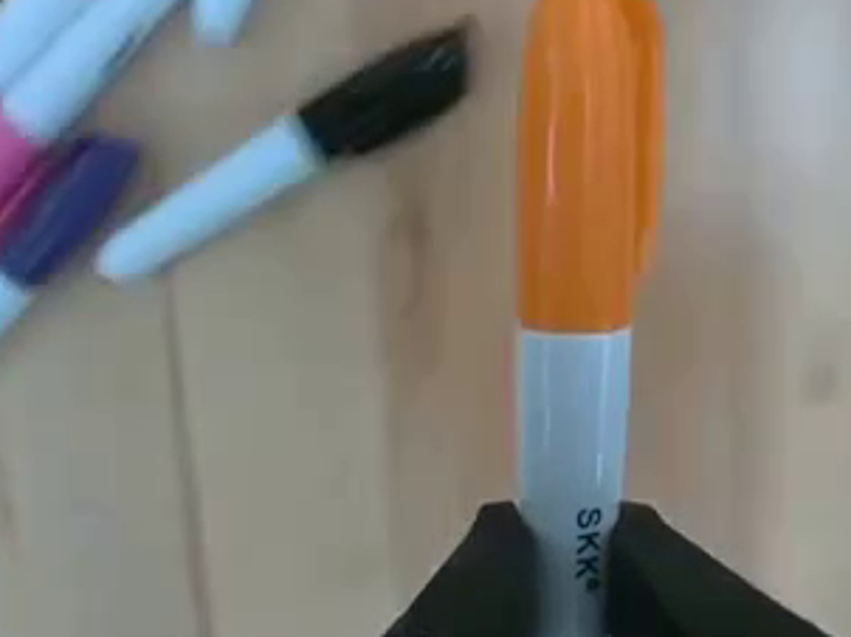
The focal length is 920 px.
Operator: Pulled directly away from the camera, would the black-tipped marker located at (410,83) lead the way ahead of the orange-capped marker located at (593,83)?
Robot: yes
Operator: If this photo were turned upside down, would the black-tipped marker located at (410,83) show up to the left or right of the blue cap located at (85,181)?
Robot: left
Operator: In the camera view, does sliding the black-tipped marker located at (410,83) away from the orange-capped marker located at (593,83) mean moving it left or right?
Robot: left
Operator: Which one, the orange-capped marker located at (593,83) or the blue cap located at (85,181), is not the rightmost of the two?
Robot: the blue cap
